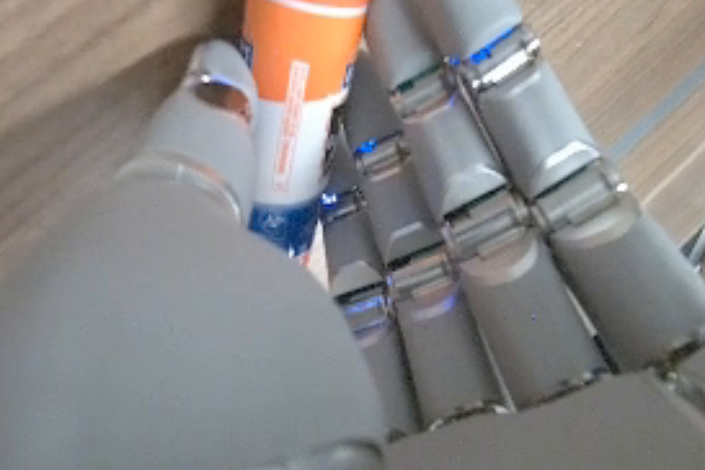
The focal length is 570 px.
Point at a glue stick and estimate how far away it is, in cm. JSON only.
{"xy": [308, 21], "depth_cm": 11.5}
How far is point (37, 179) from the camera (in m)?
0.134
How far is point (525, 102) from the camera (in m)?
0.106
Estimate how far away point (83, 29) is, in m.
0.122
